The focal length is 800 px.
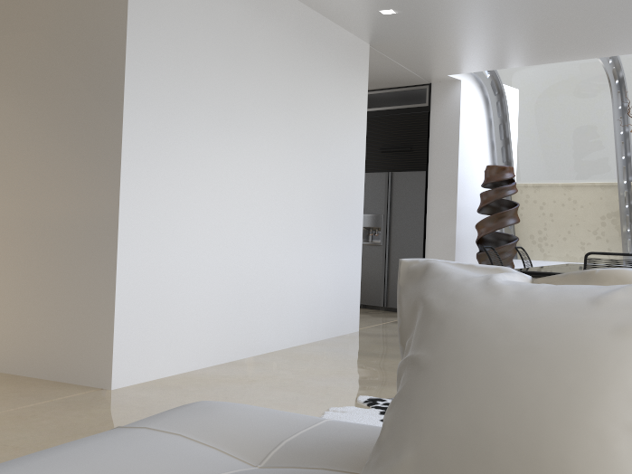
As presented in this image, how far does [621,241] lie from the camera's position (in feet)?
32.5

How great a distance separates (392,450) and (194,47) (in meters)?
4.56

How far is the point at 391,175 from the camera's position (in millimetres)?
10384

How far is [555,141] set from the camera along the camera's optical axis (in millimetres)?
10169

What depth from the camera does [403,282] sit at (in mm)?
1428

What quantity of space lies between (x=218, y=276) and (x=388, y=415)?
4.58 metres

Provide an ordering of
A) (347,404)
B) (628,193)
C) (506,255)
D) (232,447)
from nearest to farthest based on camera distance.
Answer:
(232,447), (347,404), (506,255), (628,193)

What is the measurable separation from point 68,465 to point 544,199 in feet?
31.2

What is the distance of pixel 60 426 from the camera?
377 cm

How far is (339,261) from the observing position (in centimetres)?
762

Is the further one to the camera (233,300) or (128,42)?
(233,300)

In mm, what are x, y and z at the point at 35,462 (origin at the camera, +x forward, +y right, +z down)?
(1560, -548, 441)

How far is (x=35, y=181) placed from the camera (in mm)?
4949

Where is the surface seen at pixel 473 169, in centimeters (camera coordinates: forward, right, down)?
(1007, 196, -84)

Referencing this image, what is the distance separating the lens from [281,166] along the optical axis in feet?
21.3

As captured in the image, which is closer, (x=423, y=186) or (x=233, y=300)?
(x=233, y=300)

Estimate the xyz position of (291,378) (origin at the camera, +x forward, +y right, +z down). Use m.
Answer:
(5.31, -0.16, 0.93)

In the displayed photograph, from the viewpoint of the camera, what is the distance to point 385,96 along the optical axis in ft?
36.3

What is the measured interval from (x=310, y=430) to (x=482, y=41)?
6.55m

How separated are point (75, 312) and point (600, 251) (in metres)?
7.29

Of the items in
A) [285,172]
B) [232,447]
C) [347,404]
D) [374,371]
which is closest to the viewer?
[232,447]

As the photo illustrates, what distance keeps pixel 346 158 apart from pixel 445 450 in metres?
6.72

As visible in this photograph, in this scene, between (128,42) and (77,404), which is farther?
(128,42)
